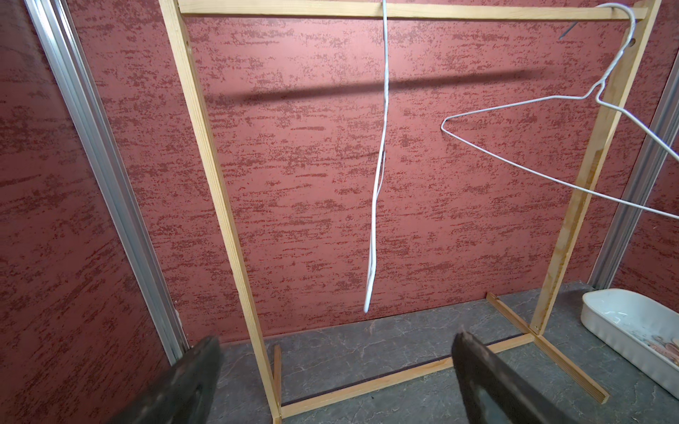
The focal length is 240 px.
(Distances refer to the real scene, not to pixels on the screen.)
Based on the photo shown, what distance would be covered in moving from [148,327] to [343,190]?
19.66 inches

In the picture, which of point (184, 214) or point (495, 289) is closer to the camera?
point (184, 214)

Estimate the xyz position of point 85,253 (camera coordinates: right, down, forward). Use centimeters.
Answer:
(-40.4, 6.6, 38.2)

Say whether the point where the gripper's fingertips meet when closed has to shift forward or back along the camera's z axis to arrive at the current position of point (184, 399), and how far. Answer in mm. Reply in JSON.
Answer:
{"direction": "back", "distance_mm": 22}

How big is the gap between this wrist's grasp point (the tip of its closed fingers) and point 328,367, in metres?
0.511

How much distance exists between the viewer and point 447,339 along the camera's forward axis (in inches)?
22.68

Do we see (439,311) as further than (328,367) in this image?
Yes

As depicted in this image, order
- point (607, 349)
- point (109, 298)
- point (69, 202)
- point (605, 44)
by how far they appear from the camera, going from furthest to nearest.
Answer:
point (607, 349) > point (605, 44) > point (109, 298) > point (69, 202)

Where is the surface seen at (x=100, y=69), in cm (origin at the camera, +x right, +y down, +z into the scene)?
(-38.3, -21.5, 38.5)

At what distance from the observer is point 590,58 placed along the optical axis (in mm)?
493

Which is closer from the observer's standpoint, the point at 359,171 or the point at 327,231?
the point at 359,171

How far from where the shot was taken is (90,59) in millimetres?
379

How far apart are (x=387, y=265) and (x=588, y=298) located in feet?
1.641

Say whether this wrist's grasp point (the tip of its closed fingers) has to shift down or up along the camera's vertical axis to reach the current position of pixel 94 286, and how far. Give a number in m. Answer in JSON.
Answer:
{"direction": "down", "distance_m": 0.068}

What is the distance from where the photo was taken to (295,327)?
0.634 m

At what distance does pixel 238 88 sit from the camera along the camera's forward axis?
1.377 feet

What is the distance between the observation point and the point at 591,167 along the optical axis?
403 mm

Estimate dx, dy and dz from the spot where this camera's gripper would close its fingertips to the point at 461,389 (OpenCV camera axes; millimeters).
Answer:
(47, 13, -6)

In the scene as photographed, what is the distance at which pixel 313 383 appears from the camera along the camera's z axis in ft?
1.627

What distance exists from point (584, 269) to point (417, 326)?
563 mm

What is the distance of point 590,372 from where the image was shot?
493 millimetres

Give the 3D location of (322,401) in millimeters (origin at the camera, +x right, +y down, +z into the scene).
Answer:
(-27, 340, 450)

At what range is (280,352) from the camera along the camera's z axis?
1.827ft

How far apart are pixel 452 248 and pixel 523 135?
0.288 meters

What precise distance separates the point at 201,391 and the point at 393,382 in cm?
51.1

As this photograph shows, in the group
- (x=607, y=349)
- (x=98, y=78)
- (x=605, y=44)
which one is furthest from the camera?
(x=607, y=349)

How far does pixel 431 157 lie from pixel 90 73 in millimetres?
624
